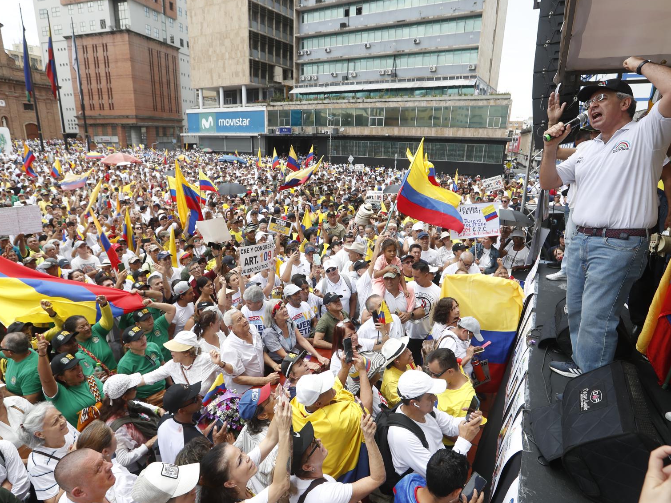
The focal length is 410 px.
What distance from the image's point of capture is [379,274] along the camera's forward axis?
5.88m

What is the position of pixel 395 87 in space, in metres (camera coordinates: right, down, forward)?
(6.74, -18.51, 46.12)

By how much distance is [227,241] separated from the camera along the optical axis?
28.5 feet

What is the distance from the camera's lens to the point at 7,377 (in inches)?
154

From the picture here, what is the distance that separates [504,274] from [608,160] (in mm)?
4199

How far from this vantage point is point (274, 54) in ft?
191

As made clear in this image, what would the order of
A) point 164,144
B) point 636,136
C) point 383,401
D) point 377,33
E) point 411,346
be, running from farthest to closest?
point 164,144, point 377,33, point 411,346, point 383,401, point 636,136

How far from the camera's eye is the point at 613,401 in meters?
2.05

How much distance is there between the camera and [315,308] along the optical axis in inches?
247

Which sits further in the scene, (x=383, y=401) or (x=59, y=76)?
(x=59, y=76)

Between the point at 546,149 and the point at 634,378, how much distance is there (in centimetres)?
155

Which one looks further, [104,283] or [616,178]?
[104,283]

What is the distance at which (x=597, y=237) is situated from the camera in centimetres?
264

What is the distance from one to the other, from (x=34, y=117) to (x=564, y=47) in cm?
6994

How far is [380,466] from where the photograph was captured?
2.67 m

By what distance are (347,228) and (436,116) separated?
1319 inches

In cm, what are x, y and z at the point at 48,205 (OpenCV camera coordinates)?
(-927, -147, 1266)

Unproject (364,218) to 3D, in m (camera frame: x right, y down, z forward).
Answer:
(0.68, -0.78, 9.74)

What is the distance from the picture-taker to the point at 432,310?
530cm

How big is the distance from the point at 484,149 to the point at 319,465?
40830 millimetres

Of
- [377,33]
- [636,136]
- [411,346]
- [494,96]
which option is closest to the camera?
[636,136]

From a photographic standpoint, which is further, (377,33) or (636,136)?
(377,33)

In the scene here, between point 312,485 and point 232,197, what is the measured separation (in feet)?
55.1
